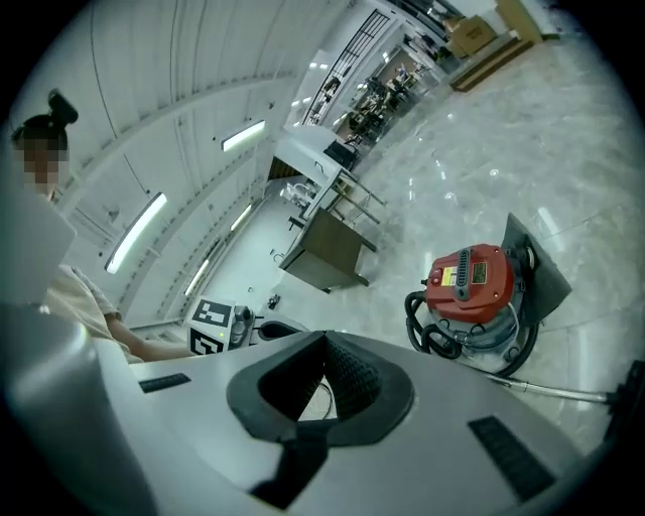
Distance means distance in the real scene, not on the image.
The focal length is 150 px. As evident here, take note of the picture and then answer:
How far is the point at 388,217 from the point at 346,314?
4.039 feet

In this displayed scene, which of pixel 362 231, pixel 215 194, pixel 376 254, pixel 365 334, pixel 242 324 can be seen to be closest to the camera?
pixel 242 324

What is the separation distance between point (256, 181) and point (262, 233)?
1.89 meters

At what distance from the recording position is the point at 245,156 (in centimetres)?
316.8

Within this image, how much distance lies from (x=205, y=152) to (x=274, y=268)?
410.3cm

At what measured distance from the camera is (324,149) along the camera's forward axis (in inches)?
161.96

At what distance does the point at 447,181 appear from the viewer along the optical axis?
1.06 metres

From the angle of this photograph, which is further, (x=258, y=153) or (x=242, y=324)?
(x=258, y=153)

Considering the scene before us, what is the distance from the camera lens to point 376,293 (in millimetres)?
1261

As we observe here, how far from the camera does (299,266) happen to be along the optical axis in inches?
62.38

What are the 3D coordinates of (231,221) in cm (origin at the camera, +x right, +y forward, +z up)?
(-297.4, 443.9, 121.2)

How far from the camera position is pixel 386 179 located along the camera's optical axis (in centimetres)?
234.3

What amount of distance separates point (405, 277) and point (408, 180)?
139.1cm

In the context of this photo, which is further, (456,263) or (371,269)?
(371,269)

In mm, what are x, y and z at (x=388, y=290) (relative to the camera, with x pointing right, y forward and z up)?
(524, 1153, -258)

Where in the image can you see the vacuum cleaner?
(474,293)

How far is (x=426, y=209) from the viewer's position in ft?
3.90

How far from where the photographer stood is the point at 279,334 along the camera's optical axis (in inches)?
10.27
